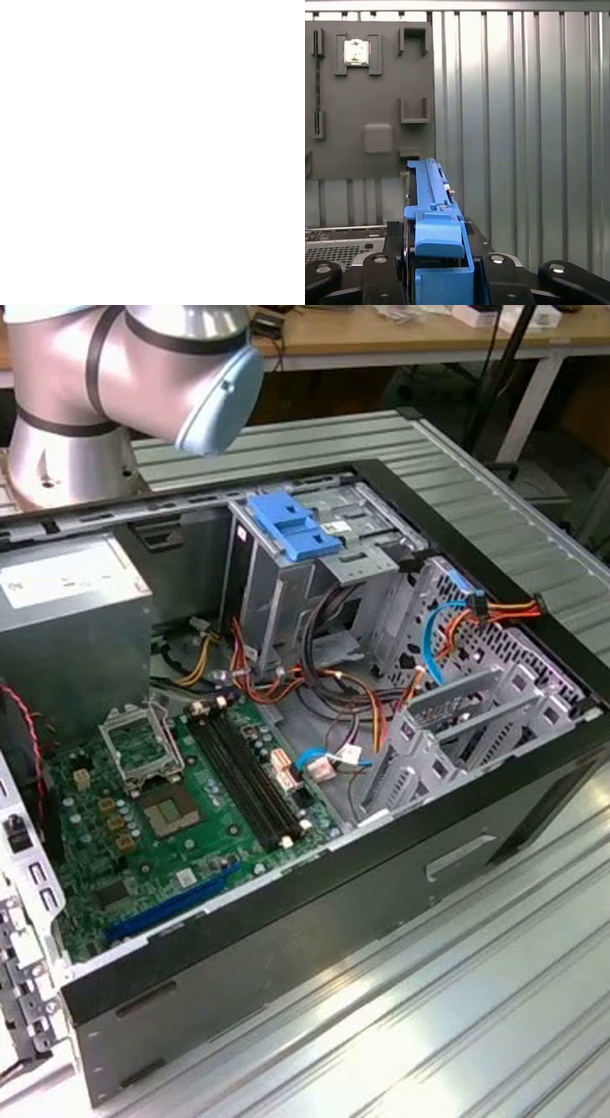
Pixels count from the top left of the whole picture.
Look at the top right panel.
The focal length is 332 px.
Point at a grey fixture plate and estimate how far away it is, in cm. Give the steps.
Pixel: (359, 101)
Endpoints: (357, 21), (357, 178)
Size in the image = 178 - 21 = 157 px
Real size: about 21.7 cm
Distance = focal length * real size / size in the image = 332 * 21.7 / 157 = 45.9 cm
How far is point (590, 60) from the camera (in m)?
0.498
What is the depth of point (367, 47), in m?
0.444
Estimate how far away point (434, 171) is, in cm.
21.2
